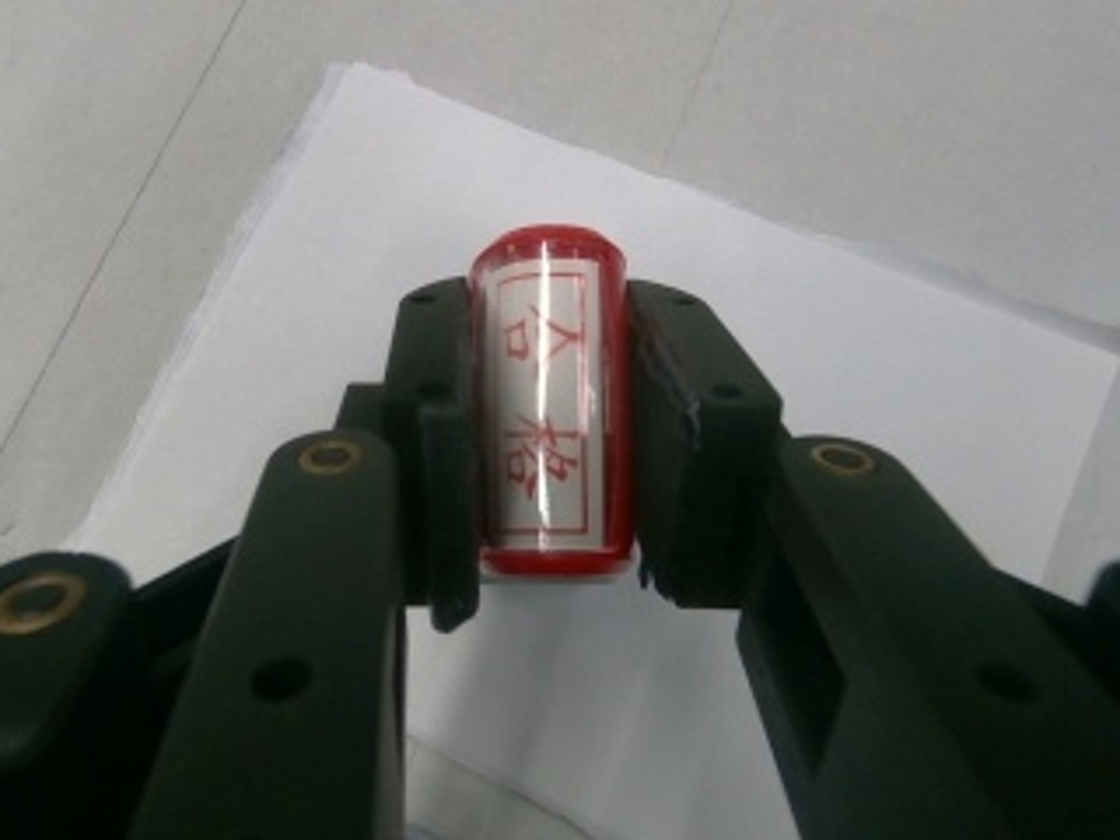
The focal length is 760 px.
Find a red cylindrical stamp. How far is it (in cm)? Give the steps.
Pixel: (547, 404)
Endpoints: (546, 225), (558, 575)
Span in the image = √((558 - 546)² + (575 - 225)²) = 350 px
Actual span ≈ 4.9 cm
Depth = focal length · actual span / span in the image = 760 · 4.9 / 350 = 10.6 cm
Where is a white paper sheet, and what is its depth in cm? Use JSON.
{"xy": [873, 351], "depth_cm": 13.4}
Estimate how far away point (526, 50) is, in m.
0.148
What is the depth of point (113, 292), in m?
0.143
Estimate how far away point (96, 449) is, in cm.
13.8
